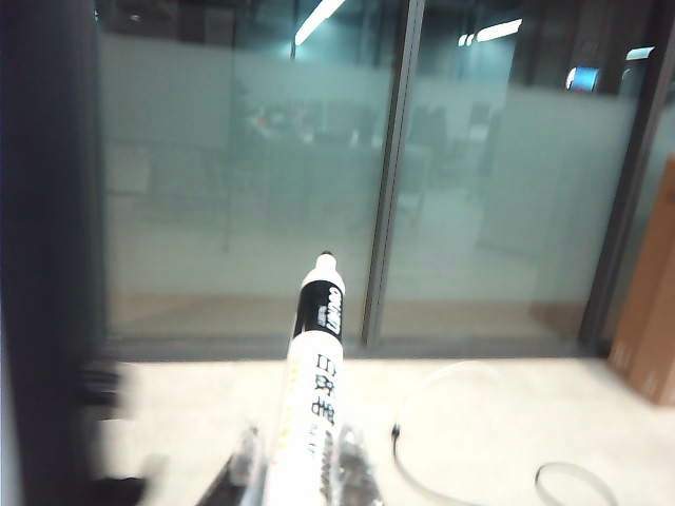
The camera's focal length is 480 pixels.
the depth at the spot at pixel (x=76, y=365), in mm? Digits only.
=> 168
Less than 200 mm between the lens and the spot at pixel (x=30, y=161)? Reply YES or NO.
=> YES
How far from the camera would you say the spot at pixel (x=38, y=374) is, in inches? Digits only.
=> 6.5
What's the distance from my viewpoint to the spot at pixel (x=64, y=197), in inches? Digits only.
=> 6.1
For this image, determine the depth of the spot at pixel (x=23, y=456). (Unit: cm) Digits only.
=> 17.5
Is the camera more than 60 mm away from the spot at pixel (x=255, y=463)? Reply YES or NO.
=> YES
